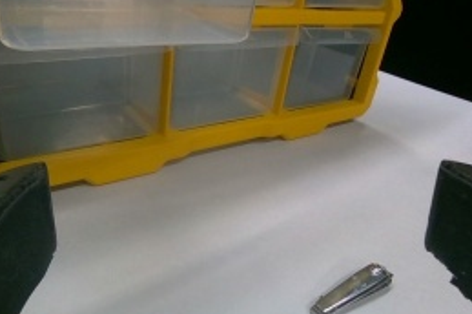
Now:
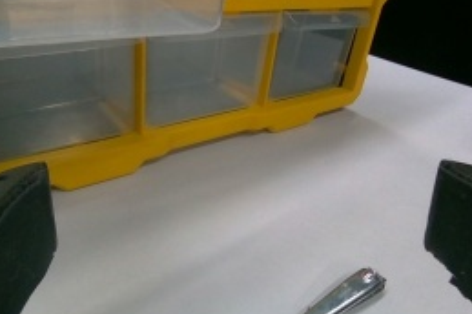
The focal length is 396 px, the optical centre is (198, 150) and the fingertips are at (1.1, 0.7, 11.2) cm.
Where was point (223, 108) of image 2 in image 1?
[240, 115]
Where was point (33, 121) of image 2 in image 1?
[67, 120]
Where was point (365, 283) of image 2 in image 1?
[373, 277]
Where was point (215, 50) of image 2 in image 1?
[234, 61]
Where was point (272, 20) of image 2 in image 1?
[289, 34]
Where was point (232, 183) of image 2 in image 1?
[248, 185]
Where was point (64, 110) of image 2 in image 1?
[92, 112]
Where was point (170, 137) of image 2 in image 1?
[191, 140]
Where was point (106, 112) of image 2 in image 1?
[132, 114]
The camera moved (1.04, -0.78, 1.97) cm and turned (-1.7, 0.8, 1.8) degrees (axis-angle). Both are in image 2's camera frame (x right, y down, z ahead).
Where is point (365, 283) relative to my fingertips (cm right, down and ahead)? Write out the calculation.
Match in image 1: (373, 277)
Lens distortion: small
Without the rotation = (373, 277) rotated by (1.7, -0.8, -1.8) degrees = (369, 258)
Disparity in y = 258 - 283 = -25 px
Pixels from centre = 258 - 150 = 108 px
Depth = (focal length · move down - pixels from centre · move ahead) / disparity = (396 · (-0.78) - 108 · 1.97) / (-25) = (-308.88 - 212.76) / (-25) = -521.64 / (-25) = 20.9 cm
Right of the camera = (x - centre x) · depth / focal length = (365 - 198) · 20.9 / 396 = 8.8 cm
Down from the camera = (y - centre y) · depth / focal length = (283 - 150) · 20.9 / 396 = 7.0 cm
From the fingertips = (right, down, depth) - fingertips = (8.8, 7.0, 20.9) - (1.1, 0.7, 11.2) = (7.7, 6.3, 9.7) cm
Between the fingers? no
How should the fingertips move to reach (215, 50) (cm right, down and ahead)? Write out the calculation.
Match in image 1: (234, 61)
Lens distortion: small, but the point shifts too little to triangulate reliably
Depth ≈ 29.8 cm
Right of the camera = (x - centre x) · depth / focal length = (215 - 198) · 29.8 / 396 = 1.3 cm
Down from the camera = (y - centre y) · depth / focal length = (50 - 150) · 29.8 / 396 = -7.5 cm
From the fingertips = (right, down, depth) - fingertips = (1.3, -7.5, 29.8) - (1.1, 0.7, 11.2) = (0.2, -8.2, 18.6) cm
Between the fingers? no
